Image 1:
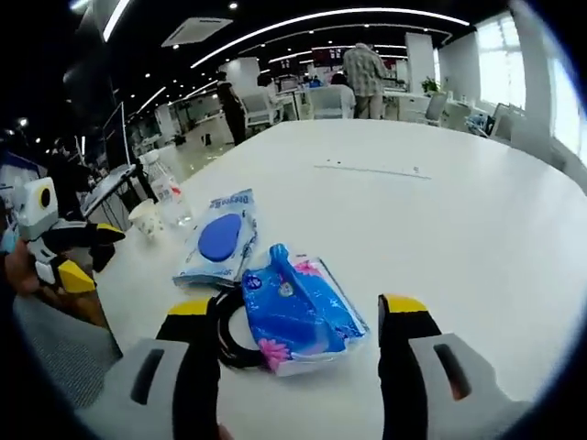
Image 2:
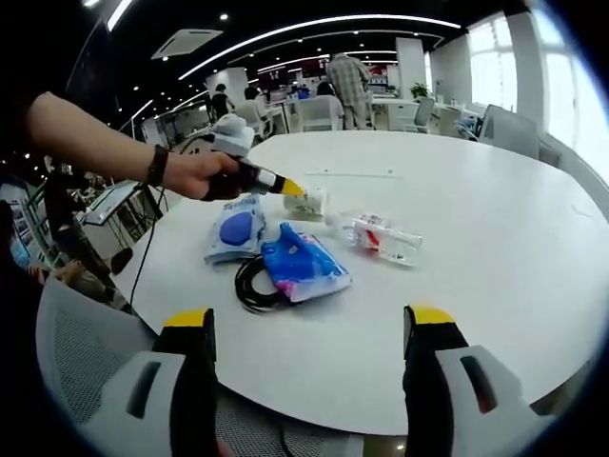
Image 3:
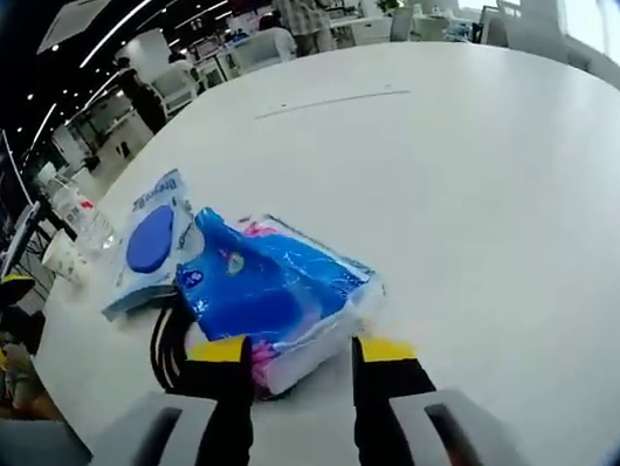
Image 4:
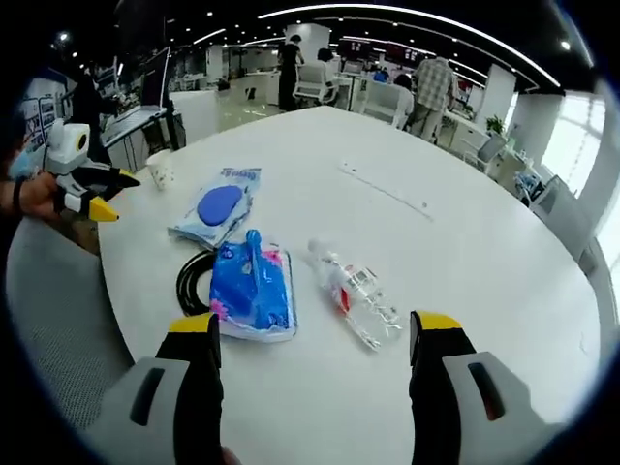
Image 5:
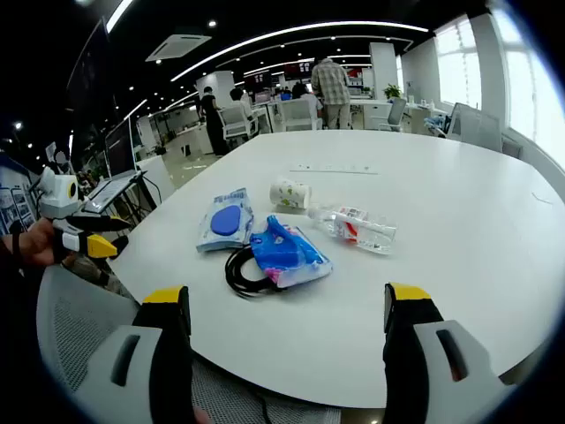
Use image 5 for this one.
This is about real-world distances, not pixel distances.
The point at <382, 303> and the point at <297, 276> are 12.8 cm apart.
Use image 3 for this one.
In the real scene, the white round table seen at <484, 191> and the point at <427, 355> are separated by 14.9 cm, point to point.
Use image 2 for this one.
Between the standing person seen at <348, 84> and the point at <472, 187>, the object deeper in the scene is the standing person seen at <348, 84>.
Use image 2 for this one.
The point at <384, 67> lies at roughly 425.8 cm from the camera.
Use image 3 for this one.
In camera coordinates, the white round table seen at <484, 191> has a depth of 17.7 cm.
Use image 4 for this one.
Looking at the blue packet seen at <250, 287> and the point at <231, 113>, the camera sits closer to the blue packet seen at <250, 287>.
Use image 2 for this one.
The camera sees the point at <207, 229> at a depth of 44.9 cm.
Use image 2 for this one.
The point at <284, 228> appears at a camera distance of 31.9 cm.
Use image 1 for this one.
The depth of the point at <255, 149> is 68.4 cm.
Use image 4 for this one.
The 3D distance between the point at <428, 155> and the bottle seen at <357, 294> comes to 69.7 cm.
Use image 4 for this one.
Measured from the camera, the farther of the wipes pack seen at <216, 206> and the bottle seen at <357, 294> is the wipes pack.
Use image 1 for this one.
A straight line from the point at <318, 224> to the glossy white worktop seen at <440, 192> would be 25.6 cm long.
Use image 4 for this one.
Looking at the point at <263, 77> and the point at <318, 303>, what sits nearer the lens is the point at <318, 303>.
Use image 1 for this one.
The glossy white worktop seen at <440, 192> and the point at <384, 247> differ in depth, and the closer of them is the point at <384, 247>.
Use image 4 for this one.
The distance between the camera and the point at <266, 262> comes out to 26.5 cm.
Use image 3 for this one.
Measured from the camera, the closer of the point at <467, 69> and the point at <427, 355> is the point at <427, 355>.
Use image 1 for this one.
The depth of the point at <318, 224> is 30.0 cm.
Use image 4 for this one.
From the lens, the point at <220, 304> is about 19.9 cm away.
